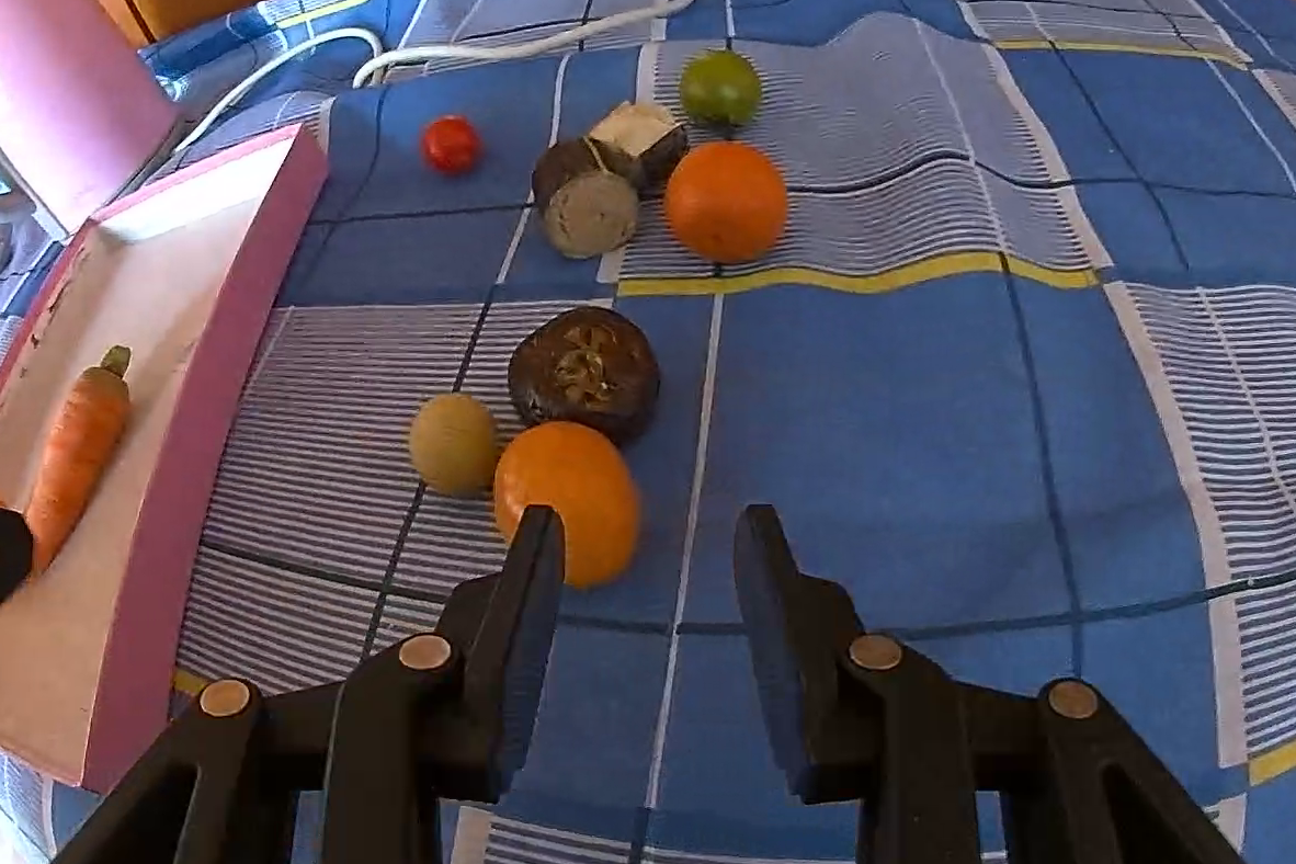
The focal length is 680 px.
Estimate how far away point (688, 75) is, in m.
0.255
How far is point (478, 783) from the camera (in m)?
0.062
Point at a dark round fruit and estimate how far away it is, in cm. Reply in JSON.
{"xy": [587, 374], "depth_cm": 17.4}
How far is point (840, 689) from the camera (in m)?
0.075
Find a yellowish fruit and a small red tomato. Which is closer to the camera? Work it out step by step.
Yellowish fruit: at (455, 445), depth ≈ 17.2 cm
Small red tomato: at (452, 144), depth ≈ 27.2 cm
Depths: 17.2 < 27.2
Answer: yellowish fruit
